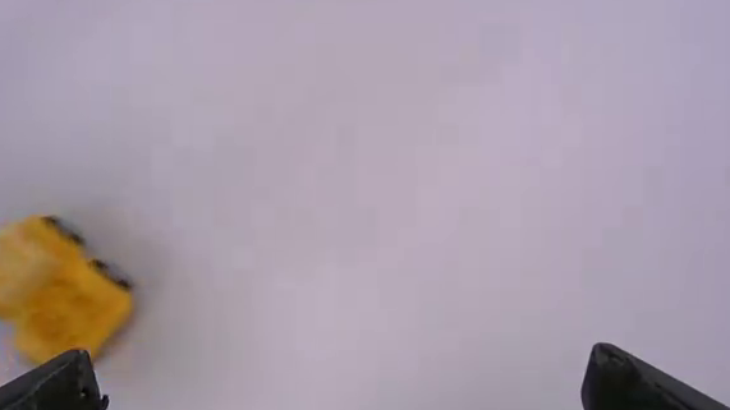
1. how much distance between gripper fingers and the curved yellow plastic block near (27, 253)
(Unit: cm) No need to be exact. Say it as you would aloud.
twenty-five centimetres
